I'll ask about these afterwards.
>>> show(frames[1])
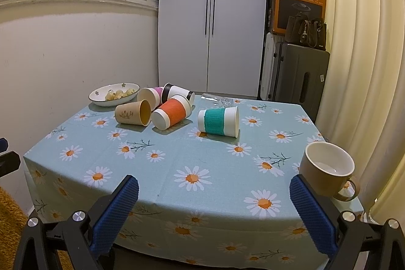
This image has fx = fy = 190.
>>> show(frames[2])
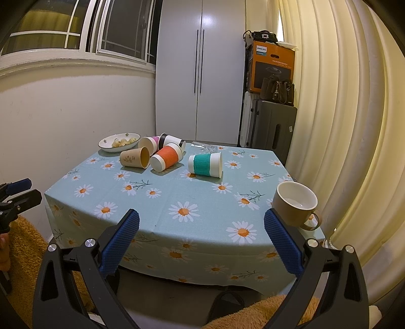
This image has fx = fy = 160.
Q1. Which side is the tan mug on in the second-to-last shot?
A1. right

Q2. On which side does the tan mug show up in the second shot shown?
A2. right

